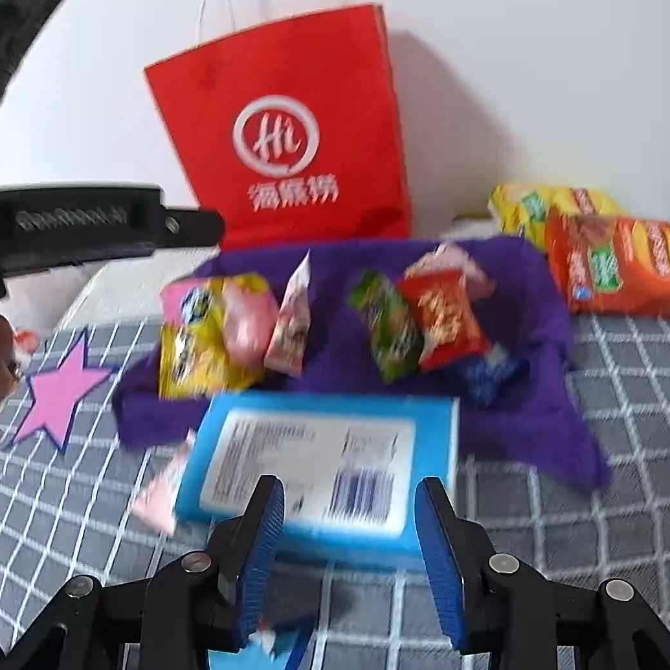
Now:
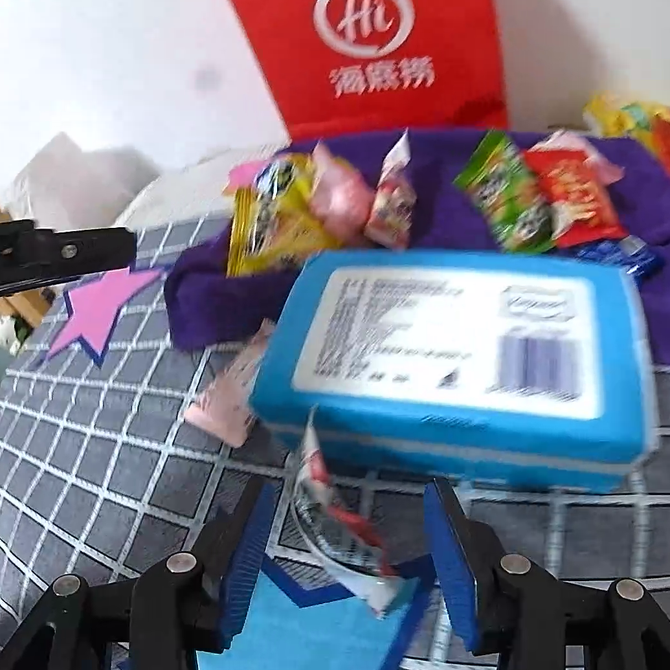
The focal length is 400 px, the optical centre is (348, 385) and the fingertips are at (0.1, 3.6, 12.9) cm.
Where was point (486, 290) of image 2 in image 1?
[334, 433]
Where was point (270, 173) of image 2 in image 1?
[191, 302]
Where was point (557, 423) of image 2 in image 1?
[370, 539]
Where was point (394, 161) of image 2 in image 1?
[295, 286]
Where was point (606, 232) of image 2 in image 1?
[471, 348]
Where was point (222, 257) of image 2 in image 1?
[155, 379]
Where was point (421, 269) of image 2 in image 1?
[290, 413]
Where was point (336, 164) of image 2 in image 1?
[242, 297]
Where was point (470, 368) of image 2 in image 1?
[313, 497]
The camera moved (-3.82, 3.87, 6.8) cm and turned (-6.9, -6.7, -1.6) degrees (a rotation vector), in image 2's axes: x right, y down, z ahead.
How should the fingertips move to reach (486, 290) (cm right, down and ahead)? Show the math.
Same point in image 1: (334, 433)
Lens distortion: too large to triangulate
Estimated depth ≈ 15.0 cm
Right of the camera ≈ 5.5 cm
Down from the camera ≈ -3.8 cm
Offset = (right, down, depth) - fingertips = (5.5, -3.8, 15.0) - (0.1, 3.6, 12.9) = (5.4, -7.4, 2.1) cm
Between the fingers? no
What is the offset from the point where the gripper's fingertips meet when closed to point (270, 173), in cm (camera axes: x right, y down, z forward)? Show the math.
Same point in image 1: (191, 302)
Lens distortion: too large to triangulate
Estimated depth ≈ 25.6 cm
Right of the camera ≈ -5.6 cm
Down from the camera ≈ -15.3 cm
Offset = (right, down, depth) - fingertips = (-5.6, -15.3, 25.6) - (0.1, 3.6, 12.9) = (-5.7, -18.9, 12.7) cm
Between the fingers? no
